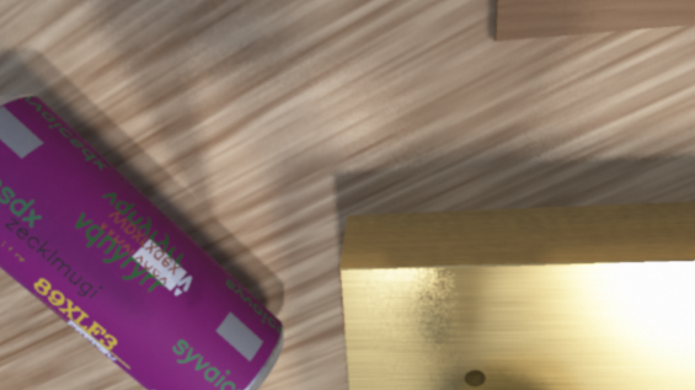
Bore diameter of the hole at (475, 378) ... 0.7cm
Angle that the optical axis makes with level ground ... 71°
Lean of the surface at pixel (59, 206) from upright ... 48°
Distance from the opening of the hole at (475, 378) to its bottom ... 0.6cm
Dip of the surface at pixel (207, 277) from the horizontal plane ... 81°
